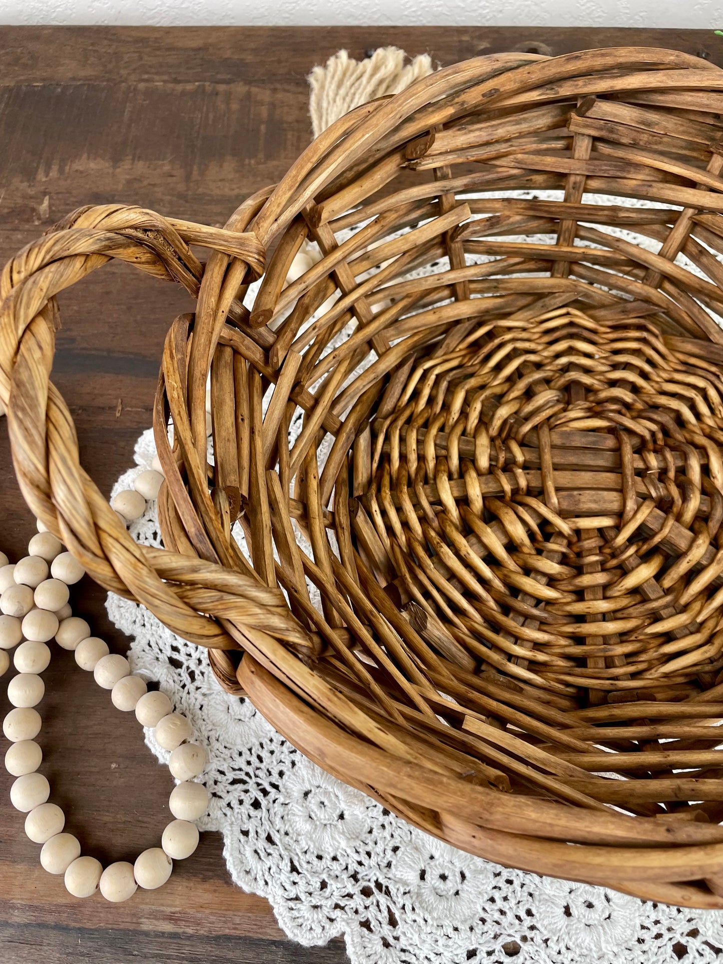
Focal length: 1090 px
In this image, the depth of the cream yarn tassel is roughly 18.4 in.
